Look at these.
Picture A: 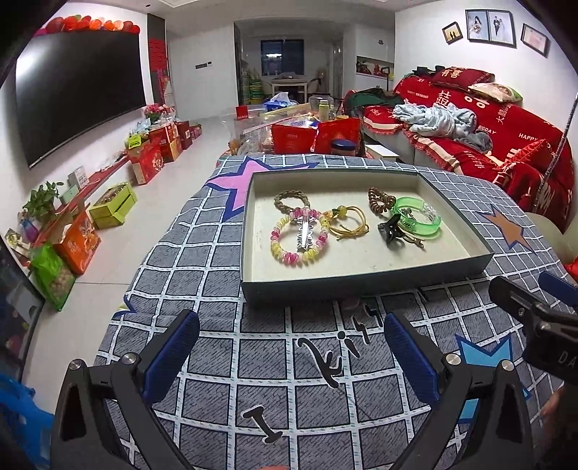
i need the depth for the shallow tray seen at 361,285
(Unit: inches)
approximately 7.1 inches
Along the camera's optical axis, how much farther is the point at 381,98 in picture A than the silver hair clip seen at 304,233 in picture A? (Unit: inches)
approximately 77.5 inches
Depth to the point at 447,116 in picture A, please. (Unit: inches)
approximately 41.9 inches
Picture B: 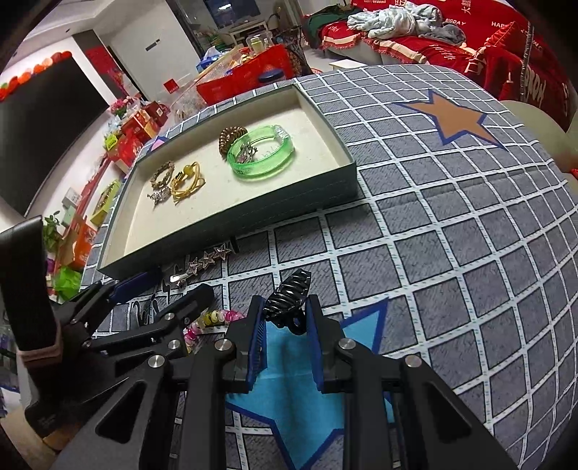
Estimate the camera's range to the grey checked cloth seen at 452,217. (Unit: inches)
approximately 5.4 inches
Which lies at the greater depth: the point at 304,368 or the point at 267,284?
the point at 267,284
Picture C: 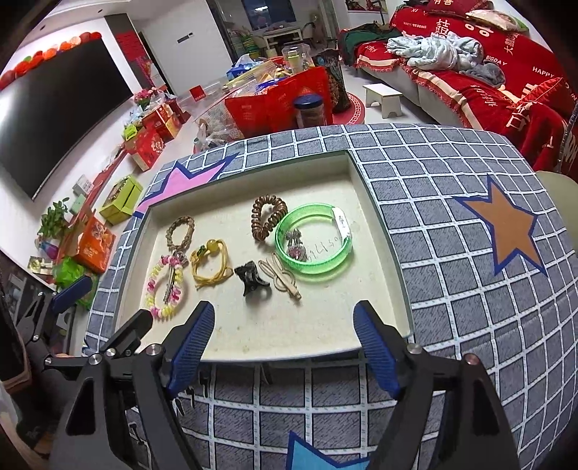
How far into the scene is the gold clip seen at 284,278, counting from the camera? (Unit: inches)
approximately 7.8 inches
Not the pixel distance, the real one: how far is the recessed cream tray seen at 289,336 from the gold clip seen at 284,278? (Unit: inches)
approximately 2.0 inches
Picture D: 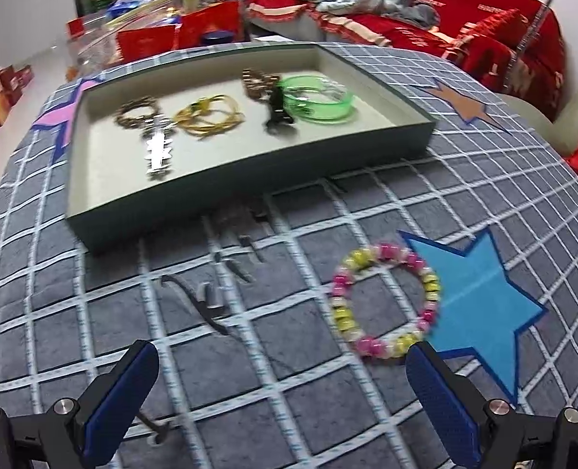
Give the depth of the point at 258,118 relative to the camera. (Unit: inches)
approximately 10.0 inches
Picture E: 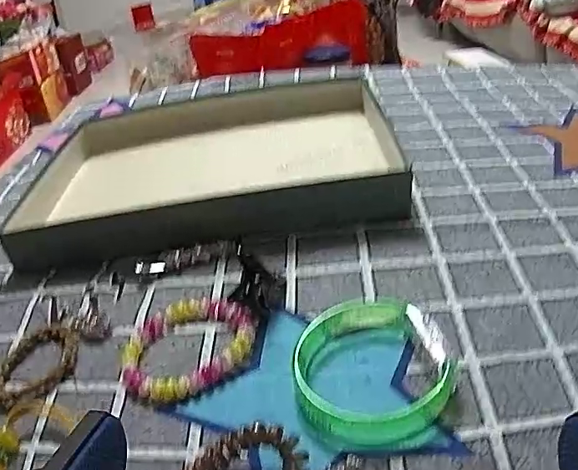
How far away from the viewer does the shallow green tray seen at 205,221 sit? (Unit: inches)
approximately 12.8 inches
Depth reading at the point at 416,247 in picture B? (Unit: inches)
approximately 5.4 inches
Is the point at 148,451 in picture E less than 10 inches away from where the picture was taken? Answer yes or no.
yes
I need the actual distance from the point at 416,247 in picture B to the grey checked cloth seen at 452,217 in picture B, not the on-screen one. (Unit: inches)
approximately 1.8 inches
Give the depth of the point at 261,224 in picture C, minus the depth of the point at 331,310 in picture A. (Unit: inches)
2.3 inches
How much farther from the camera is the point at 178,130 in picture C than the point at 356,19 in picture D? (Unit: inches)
38.0 inches
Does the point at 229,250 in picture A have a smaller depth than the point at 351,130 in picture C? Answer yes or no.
yes
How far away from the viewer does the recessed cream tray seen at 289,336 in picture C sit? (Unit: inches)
approximately 6.9 inches
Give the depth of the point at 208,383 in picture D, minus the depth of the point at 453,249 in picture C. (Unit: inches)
-2.0 inches
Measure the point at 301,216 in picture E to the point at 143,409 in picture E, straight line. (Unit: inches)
approximately 6.1 inches
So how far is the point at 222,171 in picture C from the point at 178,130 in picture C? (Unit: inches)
approximately 96.6 inches
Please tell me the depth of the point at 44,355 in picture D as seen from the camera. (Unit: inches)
approximately 4.5 inches
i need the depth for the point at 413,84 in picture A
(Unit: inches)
approximately 73.4 inches
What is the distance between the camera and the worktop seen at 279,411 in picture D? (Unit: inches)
approximately 4.6 inches
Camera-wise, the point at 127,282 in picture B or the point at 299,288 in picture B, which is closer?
the point at 299,288 in picture B
